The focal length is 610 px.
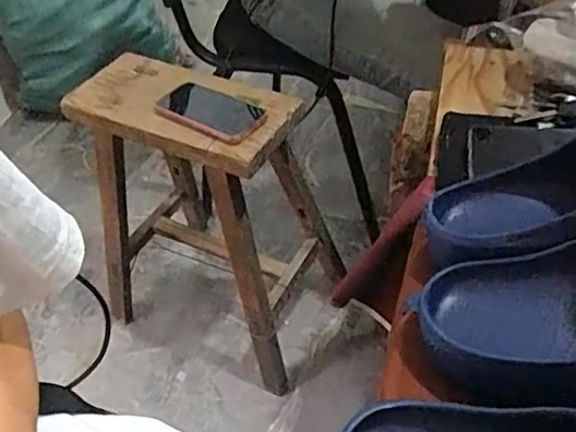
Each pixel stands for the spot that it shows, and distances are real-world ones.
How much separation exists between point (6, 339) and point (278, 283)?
2.496ft

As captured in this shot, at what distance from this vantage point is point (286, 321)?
1.274m

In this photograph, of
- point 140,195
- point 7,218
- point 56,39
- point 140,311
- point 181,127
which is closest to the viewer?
point 7,218

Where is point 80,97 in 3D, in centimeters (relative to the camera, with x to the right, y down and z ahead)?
(-33.0, -18.8, 97.2)

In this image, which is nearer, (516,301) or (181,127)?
(516,301)

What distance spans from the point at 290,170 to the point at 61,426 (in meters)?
0.671

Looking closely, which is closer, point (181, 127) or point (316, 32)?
point (181, 127)

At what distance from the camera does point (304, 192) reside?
1.067 metres

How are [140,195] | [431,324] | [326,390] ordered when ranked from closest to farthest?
[431,324] < [326,390] < [140,195]

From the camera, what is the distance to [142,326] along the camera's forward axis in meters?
1.286

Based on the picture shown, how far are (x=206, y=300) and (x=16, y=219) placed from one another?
1.029 metres

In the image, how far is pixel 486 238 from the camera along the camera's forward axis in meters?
0.430

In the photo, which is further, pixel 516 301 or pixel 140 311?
pixel 140 311

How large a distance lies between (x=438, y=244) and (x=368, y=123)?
4.624 feet

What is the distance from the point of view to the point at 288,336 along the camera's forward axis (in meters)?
1.251

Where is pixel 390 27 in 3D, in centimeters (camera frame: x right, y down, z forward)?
(16.1, -29.8, 96.9)

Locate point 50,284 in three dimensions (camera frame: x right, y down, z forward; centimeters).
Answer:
(-13.6, 3.9, 35.0)

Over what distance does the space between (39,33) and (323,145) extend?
888 mm

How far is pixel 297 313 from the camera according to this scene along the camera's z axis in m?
1.283

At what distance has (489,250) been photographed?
429 mm

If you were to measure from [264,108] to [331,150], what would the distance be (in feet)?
2.857

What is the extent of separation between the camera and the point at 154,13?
6.211 feet

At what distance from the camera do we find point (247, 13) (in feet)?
3.936
